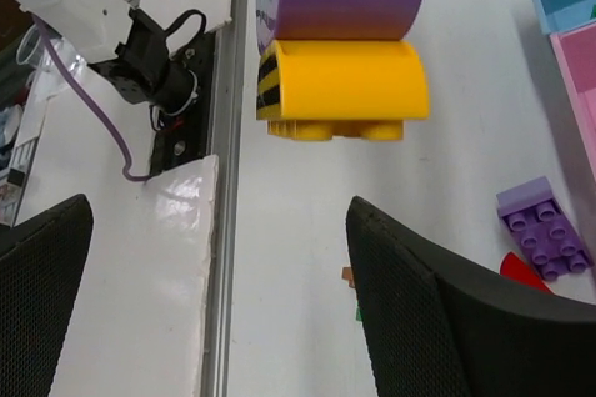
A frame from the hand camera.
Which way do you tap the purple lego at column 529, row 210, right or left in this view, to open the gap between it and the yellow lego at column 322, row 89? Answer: right
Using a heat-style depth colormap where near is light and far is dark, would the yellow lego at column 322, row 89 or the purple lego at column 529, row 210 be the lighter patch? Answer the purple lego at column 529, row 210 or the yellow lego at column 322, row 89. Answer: the yellow lego
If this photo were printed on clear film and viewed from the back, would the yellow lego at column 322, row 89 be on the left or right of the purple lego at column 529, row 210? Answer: right
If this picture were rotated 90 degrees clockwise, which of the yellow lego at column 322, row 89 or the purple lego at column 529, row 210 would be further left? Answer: the purple lego
